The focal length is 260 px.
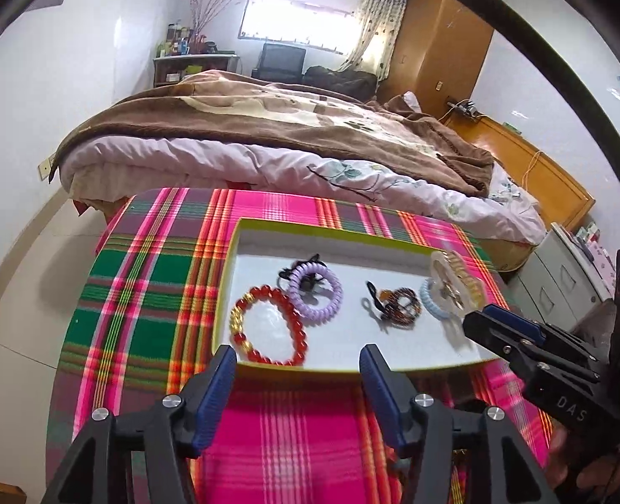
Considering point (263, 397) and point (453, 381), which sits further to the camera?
point (453, 381)

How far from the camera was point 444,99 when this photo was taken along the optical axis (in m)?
1.735

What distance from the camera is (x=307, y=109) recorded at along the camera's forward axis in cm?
105.7

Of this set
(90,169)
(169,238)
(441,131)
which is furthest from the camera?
(441,131)

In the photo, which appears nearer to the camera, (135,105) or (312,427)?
(312,427)

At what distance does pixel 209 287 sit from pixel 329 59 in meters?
2.810

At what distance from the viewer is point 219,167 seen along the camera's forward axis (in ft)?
1.842

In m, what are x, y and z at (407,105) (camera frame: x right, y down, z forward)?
(0.768, -1.178, 1.718)

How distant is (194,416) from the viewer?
6.5cm

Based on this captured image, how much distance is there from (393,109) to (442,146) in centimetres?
67.9

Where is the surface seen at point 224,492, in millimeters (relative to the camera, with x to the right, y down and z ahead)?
(-54, 151, 104)

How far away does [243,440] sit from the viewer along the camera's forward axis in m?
0.136

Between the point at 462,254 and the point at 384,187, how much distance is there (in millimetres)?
316

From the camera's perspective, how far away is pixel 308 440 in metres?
0.147

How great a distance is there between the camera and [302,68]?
2.147 metres

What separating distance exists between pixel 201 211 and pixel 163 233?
0.058 m

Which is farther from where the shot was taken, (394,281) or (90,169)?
(90,169)

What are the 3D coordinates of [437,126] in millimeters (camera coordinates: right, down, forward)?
(863, -874, 1466)

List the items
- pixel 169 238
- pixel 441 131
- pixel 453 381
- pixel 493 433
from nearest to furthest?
pixel 493 433, pixel 453 381, pixel 169 238, pixel 441 131

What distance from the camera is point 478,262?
0.384m

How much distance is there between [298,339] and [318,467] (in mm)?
102

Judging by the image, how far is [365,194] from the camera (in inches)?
25.10

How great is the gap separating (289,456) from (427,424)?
0.408ft
